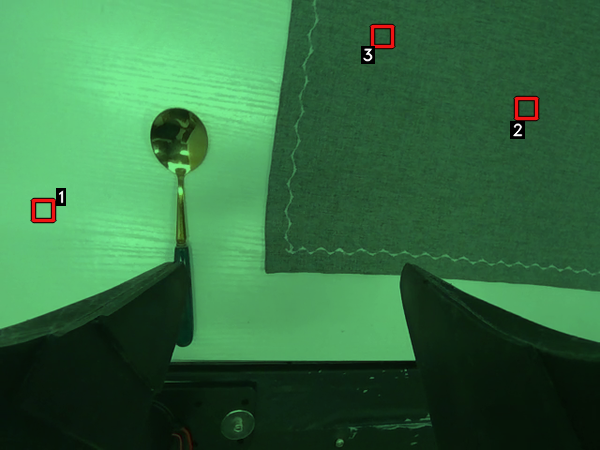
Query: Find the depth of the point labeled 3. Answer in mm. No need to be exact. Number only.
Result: 292
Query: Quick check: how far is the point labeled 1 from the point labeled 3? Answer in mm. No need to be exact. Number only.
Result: 289
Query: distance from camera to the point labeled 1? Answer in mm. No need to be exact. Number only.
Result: 262
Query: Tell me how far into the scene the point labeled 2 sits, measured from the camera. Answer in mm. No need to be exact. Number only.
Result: 335
